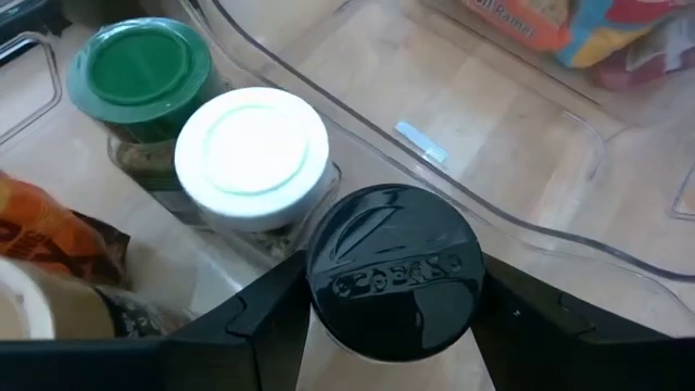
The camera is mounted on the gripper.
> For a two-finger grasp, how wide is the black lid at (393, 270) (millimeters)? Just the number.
42
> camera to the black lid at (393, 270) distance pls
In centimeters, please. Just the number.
8.2
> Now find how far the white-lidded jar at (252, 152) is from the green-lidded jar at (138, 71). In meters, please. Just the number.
0.049
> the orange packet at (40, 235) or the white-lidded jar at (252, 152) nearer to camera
white-lidded jar
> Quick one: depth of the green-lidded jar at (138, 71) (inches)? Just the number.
4.4
